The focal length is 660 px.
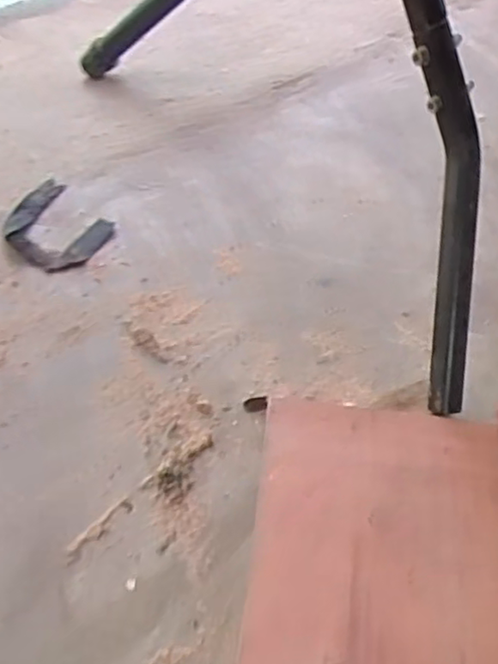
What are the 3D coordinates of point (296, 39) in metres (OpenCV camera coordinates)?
(0.068, -0.416, 0.953)

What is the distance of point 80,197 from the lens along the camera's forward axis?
0.75m

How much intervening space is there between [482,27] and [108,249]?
2.162 ft

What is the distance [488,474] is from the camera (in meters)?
0.57

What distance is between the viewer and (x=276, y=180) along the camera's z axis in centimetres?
78.5

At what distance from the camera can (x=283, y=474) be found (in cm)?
55.0

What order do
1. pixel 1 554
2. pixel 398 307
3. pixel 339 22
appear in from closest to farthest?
pixel 1 554
pixel 398 307
pixel 339 22

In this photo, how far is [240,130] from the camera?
827 millimetres

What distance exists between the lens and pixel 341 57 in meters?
0.92

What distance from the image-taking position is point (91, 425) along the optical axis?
0.61m

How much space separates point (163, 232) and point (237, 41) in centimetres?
38.5

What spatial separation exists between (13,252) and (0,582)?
1.098ft

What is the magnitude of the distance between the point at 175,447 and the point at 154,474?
31mm

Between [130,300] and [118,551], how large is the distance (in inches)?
10.01

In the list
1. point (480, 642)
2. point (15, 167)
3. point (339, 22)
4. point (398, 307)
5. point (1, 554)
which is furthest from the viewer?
point (339, 22)

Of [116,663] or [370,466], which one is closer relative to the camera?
[116,663]

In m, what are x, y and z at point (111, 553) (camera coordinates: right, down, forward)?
(-0.112, 0.181, 0.534)

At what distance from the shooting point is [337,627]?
0.49 meters

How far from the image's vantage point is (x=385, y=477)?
55.8 cm

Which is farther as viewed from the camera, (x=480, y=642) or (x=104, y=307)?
(x=104, y=307)

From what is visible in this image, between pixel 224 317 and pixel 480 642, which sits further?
pixel 224 317

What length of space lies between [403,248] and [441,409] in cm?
21.7

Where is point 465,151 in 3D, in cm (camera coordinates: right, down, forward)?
(18.6, -15.5, 56.6)
